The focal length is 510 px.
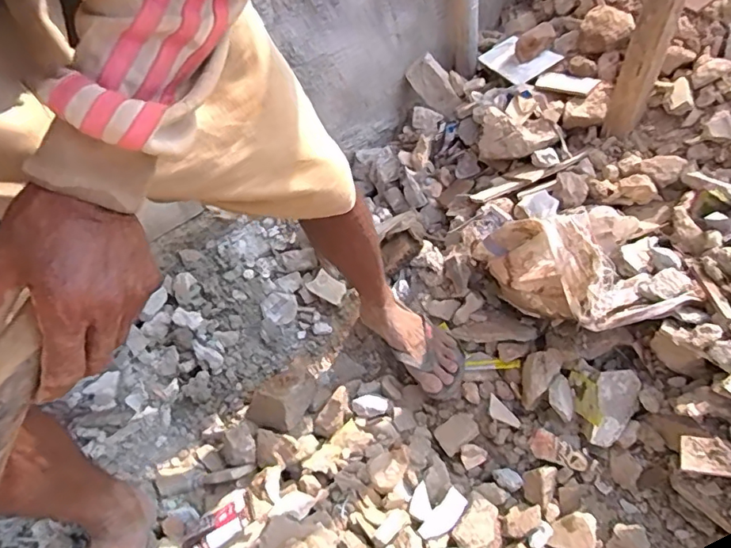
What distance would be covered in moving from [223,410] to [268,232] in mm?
397

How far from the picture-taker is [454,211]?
1068 mm

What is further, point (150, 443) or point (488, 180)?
point (488, 180)

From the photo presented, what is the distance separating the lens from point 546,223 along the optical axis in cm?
72.9

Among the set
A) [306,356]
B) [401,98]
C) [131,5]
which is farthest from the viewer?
[401,98]

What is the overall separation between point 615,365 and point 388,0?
908 mm

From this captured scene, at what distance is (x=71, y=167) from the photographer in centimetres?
32.7

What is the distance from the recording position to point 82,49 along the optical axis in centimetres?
31.9

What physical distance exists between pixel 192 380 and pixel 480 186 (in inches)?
27.77

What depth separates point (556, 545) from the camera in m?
0.793

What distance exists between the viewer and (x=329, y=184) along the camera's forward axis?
0.617m

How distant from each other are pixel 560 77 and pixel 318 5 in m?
0.554

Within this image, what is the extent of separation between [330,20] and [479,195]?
46.8 centimetres

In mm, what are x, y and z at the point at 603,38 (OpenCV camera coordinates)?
(526, -520, 1084)

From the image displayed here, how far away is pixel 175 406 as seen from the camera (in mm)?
1005

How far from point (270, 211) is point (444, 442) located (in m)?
0.561

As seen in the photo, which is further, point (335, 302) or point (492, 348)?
point (335, 302)

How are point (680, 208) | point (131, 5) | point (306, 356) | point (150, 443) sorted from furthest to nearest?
point (306, 356), point (150, 443), point (680, 208), point (131, 5)

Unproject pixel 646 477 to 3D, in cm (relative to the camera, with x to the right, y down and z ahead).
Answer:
(44.0, 31.9, 76.4)

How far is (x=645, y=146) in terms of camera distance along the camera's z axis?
39.31 inches

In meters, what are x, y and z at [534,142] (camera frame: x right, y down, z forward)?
(0.347, -0.271, 1.022)

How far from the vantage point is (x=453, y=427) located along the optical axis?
3.074 ft
